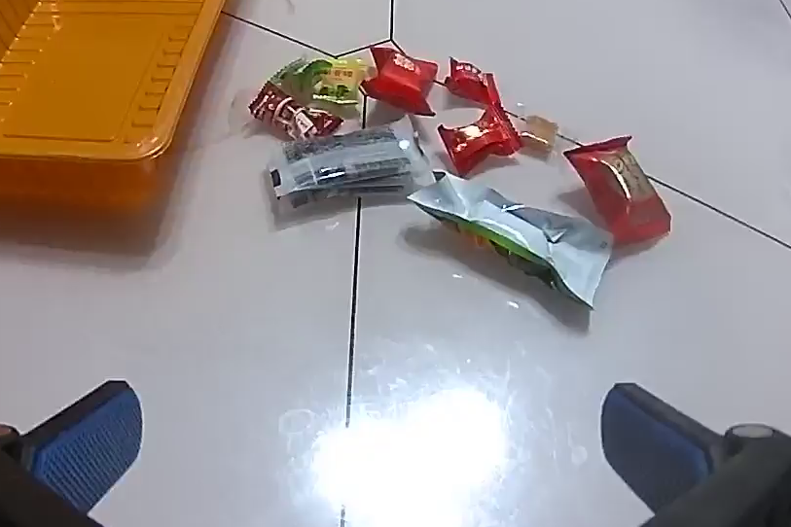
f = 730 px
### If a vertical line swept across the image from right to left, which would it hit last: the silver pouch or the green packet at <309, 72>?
The green packet.

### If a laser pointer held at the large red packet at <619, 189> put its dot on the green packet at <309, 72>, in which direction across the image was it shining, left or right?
Left.

